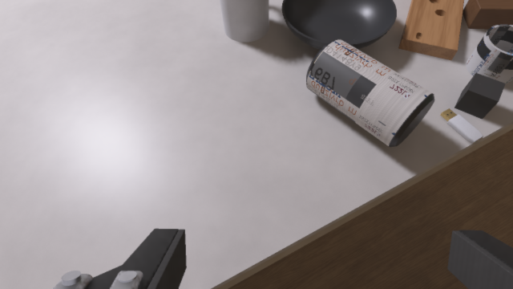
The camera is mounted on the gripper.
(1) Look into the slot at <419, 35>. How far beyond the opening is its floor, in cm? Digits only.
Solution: 0.5
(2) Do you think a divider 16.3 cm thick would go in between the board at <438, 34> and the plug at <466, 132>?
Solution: No.
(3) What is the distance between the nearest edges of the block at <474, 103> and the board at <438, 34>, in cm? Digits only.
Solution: 5.3
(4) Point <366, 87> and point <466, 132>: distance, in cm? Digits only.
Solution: 12.9
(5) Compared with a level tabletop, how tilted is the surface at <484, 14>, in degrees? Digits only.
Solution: 90
